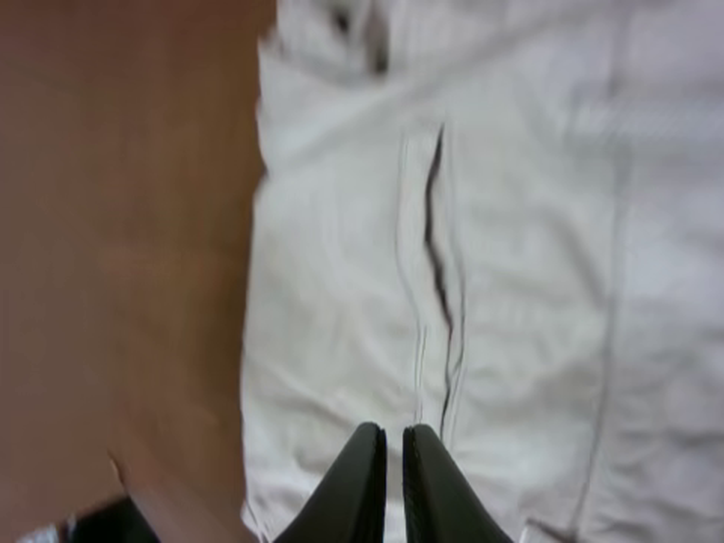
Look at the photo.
Operator: Tell me which of the surface at <533, 94> and the surface at <714, 27> sits nearer to the lens.
A: the surface at <533, 94>
B: the surface at <714, 27>
Robot: B
Operator: What's the distance from my viewpoint to the surface at <386, 44>?
A: 18.4 inches
B: 2.7 inches
C: 5.1 inches
D: 9.7 inches
Robot: D
Operator: Pick the nearer of the surface at <130, 165> and the surface at <29, 294>.
A: the surface at <130, 165>
B: the surface at <29, 294>
Robot: A
